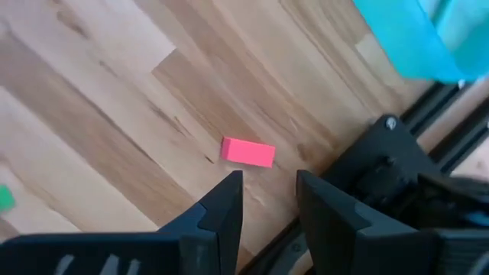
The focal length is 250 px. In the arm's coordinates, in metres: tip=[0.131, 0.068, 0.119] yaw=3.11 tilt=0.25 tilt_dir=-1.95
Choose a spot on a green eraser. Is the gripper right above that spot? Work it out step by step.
Green eraser: at (8, 201)
Where the gripper would land: (248, 141)
Error right in the picture ≈ -0.216 m
Error up in the picture ≈ -0.052 m
Picture right, in the arm's axes = (cos(yaw), sin(yaw)) = (cos(3.11), sin(3.11)) = (-1.000, 0.032)
Picture up, in the arm's axes = (-sin(yaw), cos(yaw)) = (-0.032, -1.000)
Move = error right * picture right + error up * picture up = -0.216 * (-1.000, 0.032) + (-0.052) * (-0.032, -1.000) = (0.218, 0.045) m
Goal = tip + move = (0.131, 0.068) + (0.218, 0.045) = (0.349, 0.113) m
Length of the move = sqrt(0.218^2 + 0.045^2) = 0.223 m
Lined up (within 0.02 m)? 0.223 >= 0.02, so no
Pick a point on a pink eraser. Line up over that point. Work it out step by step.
Pink eraser: at (241, 151)
Where the gripper would land: (248, 141)
Error right in the picture ≈ -0.007 m
Error up in the picture ≈ -0.010 m
Picture right, in the arm's axes = (cos(yaw), sin(yaw)) = (cos(3.11), sin(3.11)) = (-1.000, 0.032)
Picture up, in the arm's axes = (-sin(yaw), cos(yaw)) = (-0.032, -1.000)
Move = error right * picture right + error up * picture up = -0.007 * (-1.000, 0.032) + (-0.010) * (-0.032, -1.000) = (0.007, 0.010) m
Goal = tip + move = (0.131, 0.068) + (0.007, 0.010) = (0.138, 0.078) m
Length of the move = sqrt(0.007^2 + 0.010^2) = 0.012 m
Lined up to begin with (within 0.02 m)? 0.012 < 0.02, so yes
